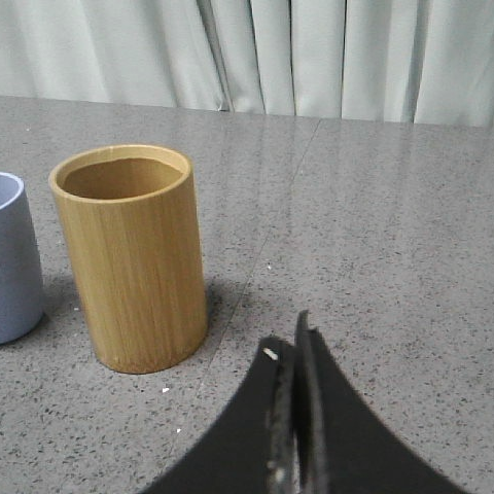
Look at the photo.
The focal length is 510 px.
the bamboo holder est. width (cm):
7.7
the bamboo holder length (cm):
15.1
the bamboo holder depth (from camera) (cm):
34.6
